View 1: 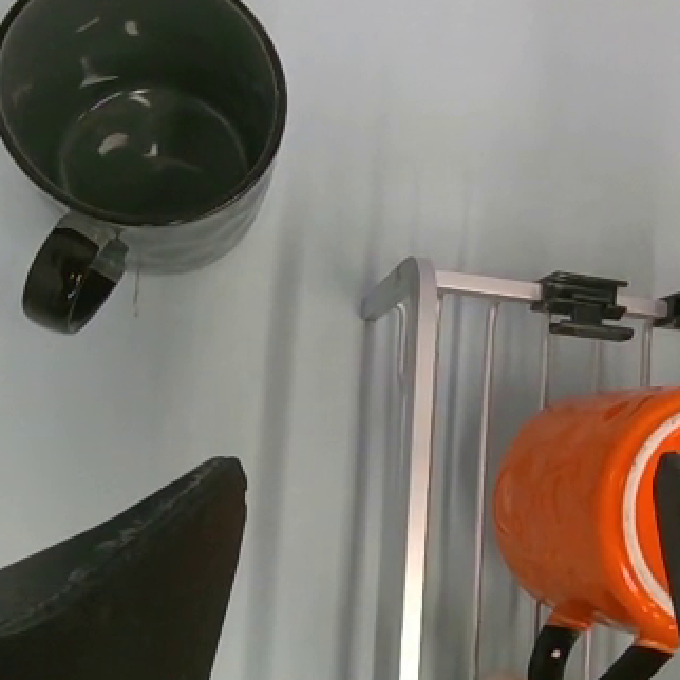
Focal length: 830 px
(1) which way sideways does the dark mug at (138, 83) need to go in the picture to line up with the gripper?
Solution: right
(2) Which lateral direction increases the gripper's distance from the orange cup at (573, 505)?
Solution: left
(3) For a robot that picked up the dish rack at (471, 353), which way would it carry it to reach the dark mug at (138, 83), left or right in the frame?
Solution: left
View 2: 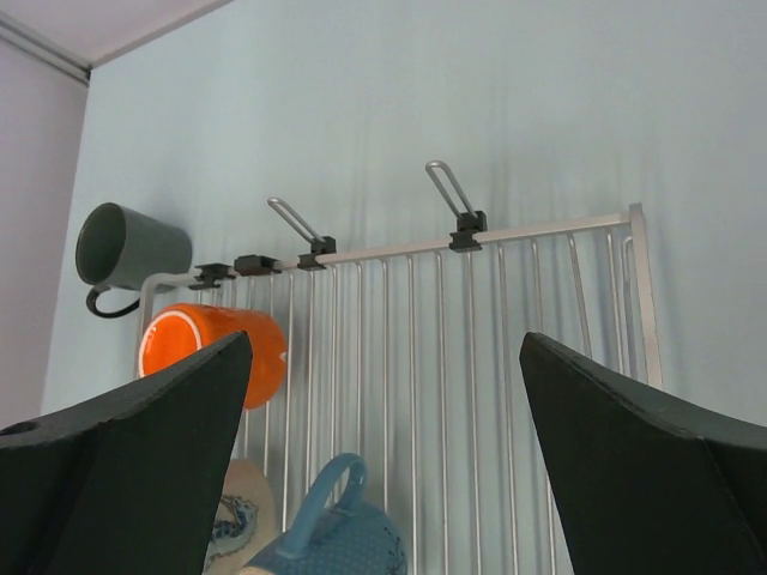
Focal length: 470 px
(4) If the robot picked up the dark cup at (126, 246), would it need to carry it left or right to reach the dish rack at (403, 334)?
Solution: right
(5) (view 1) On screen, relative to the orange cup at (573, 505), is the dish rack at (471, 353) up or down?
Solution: up
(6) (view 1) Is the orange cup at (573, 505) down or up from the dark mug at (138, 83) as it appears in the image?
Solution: down
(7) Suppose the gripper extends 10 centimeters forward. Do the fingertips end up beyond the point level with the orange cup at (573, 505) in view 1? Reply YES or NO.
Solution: YES
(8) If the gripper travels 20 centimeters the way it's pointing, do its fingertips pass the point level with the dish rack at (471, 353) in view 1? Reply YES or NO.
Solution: YES
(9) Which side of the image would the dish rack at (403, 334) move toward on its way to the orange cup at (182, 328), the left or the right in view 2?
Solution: left
